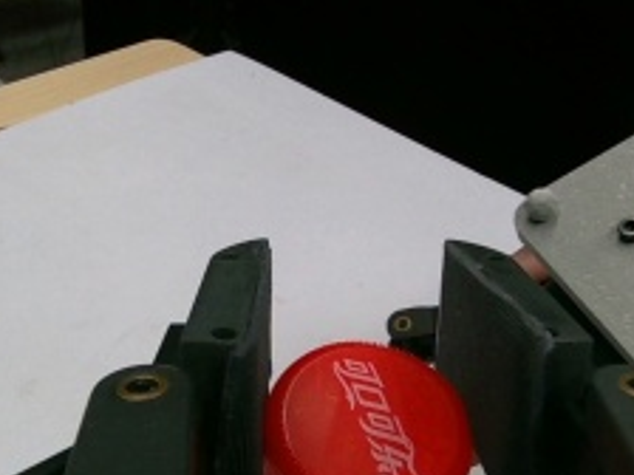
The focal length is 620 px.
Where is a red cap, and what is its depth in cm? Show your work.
Pixel: (366, 465)
Endpoints: (264, 469), (468, 469)
Size in the image = 468 - 264 = 204 px
Real size ~ 3.0 cm
Distance = focal length * real size / size in the image = 620 * 3.0 / 204 = 9.1 cm
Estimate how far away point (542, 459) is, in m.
0.082
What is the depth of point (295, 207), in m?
0.459
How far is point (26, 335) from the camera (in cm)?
34.2
